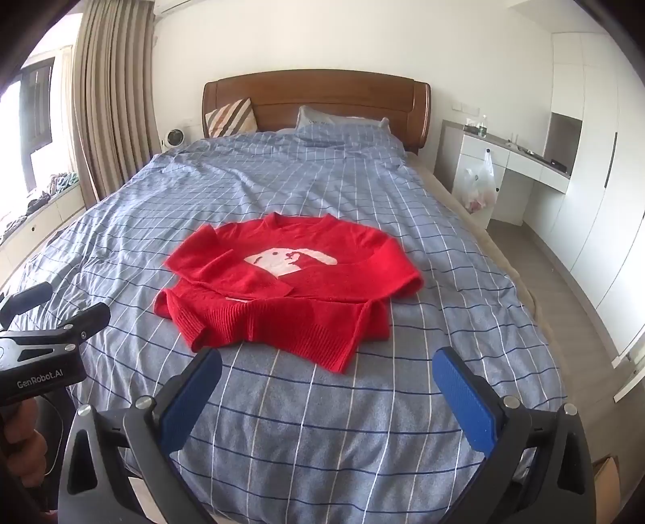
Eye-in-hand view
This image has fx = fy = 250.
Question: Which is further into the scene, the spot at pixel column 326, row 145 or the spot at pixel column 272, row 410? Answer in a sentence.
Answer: I think the spot at pixel column 326, row 145.

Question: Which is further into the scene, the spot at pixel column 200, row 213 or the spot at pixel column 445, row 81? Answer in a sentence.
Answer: I think the spot at pixel column 445, row 81.

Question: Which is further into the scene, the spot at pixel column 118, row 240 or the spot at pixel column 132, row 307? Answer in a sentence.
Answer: I think the spot at pixel column 118, row 240.

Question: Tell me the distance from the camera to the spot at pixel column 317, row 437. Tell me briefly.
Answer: 9.0 in.

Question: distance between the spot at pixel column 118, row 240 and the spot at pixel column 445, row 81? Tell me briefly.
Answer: Looks like 89.8 in.

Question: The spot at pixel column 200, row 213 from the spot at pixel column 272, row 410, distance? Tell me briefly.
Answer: Best guess: 22.2 in.

